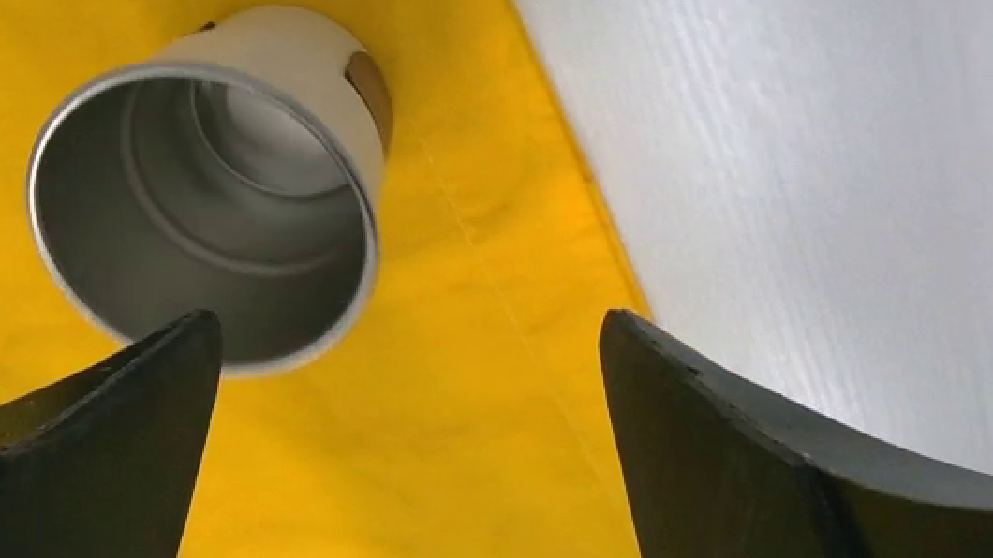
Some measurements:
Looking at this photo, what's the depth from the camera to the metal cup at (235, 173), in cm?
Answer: 23.4
